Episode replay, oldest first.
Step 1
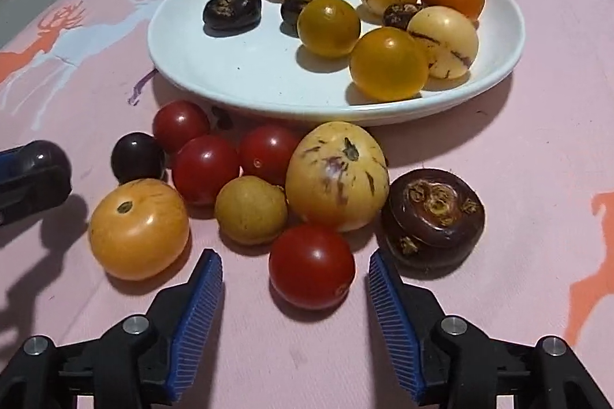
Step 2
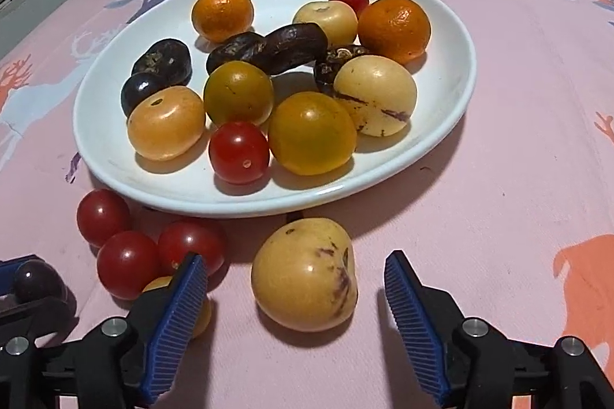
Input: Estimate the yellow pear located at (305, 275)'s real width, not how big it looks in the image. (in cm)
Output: roughly 3.6 centimeters
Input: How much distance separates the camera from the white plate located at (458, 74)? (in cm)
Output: About 17.5 centimeters from the camera.
